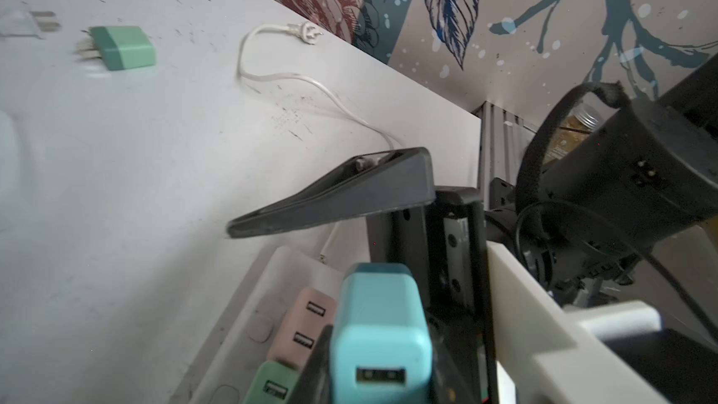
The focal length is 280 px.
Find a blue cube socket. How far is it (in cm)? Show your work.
Position in the image: (380, 349)
Endpoints: (330, 348), (431, 349)
Span in pixels = sqrt((431 - 330)**2 + (349 - 348)**2) = 101 px
Actual span ~ 2.5 cm
Distance from the camera = focal length * actual span / span in pixels = 280 * 2.5 / 101 = 6.9 cm
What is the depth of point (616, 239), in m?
0.138
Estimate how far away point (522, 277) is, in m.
0.101
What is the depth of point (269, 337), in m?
0.201
